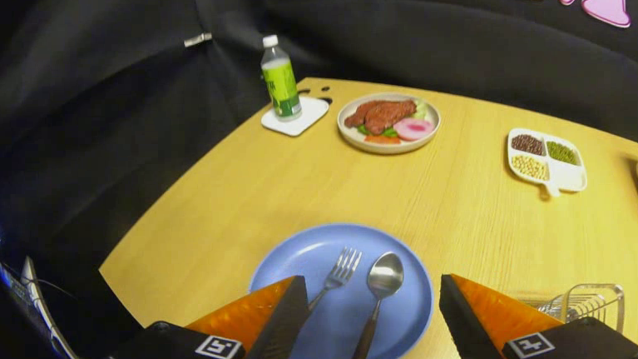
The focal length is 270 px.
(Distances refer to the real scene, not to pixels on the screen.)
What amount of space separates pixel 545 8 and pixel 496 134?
1.210 ft

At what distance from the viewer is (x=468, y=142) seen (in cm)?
44.1

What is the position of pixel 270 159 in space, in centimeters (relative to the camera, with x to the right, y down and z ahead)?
(-9.2, -4.2, 50.8)

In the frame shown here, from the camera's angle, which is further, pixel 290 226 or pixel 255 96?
pixel 255 96

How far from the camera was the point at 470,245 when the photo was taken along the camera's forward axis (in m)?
0.295

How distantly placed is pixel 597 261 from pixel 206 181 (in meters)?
0.667

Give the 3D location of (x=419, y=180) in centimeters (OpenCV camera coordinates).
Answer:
(15.3, 0.2, 39.6)

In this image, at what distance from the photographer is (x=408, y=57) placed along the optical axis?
1.986 feet

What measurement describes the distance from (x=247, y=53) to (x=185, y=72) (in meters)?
0.219

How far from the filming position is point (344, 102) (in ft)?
2.086

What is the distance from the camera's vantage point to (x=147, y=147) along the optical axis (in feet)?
2.397

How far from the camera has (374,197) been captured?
1.279 ft

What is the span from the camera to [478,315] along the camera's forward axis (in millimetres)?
85

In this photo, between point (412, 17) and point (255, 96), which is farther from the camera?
point (255, 96)

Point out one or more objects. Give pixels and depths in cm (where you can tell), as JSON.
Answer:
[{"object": "wooden table", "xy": [437, 197], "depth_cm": 36.4}, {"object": "blue plate", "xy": [304, 256], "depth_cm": 32.3}, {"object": "spoon", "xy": [375, 310], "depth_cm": 25.6}, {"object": "fork", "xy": [338, 272], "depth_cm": 29.9}, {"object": "wire cutlery holder", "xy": [587, 304]}]

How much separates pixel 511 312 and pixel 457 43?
0.652 m

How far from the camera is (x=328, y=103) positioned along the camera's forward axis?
0.642 metres

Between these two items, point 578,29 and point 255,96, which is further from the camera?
point 255,96
